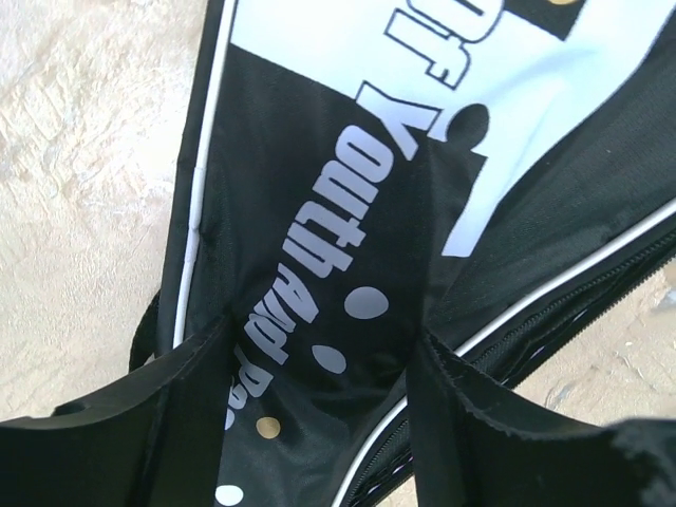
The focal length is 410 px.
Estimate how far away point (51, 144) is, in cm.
13.0
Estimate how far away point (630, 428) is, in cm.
3.4
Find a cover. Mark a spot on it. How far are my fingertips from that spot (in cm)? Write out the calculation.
Where the fingertips would meet: at (322, 325), depth ≈ 14.8 cm
Cover: at (318, 243), depth ≈ 11.9 cm
Ahead = object depth − fingertip depth = 11.9 − 14.8 = -2.9 cm
Right of the fingertips ≈ 0.1 cm
Down from the fingertips ≈ -2.8 cm
Straight-line distance = √(ahead² + right² + down²) = √((-2.9)² + 0.1² + (-2.8)²) = 4.0 cm
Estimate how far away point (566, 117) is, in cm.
10.8
